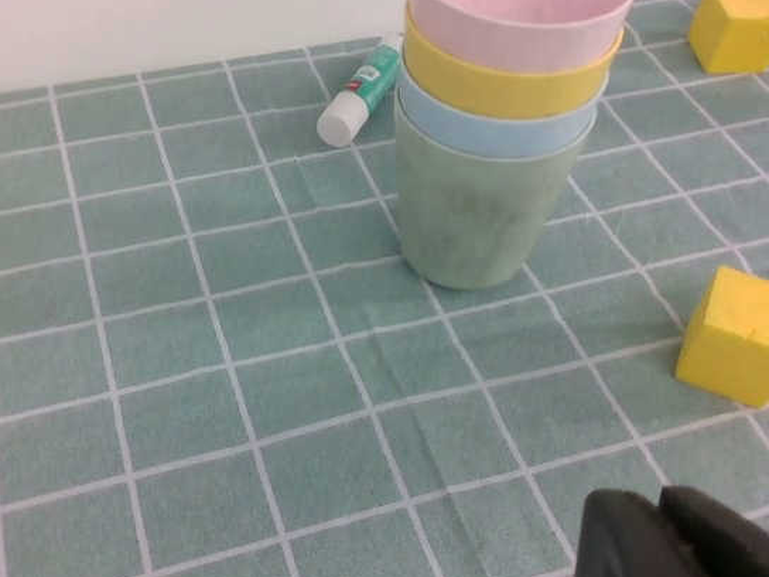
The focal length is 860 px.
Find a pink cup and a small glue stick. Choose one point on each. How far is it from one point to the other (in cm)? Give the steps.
Pink cup: at (519, 28), depth ≈ 27.4 cm
Small glue stick: at (342, 119), depth ≈ 44.7 cm
Offset in the image plane ≈ 5.4 cm
Depth offset = 44.7 − 27.4 = 17.3 cm
Distance = √(offset in the image plane² + depth offset²) = √(5.4² + 17.3²) = 18.1 cm
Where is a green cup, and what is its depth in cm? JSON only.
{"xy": [475, 212], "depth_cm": 34.1}
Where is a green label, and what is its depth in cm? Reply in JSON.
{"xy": [378, 74], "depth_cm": 47.2}
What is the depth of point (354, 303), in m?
0.385
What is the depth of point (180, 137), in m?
0.461
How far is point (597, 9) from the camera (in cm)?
30.3
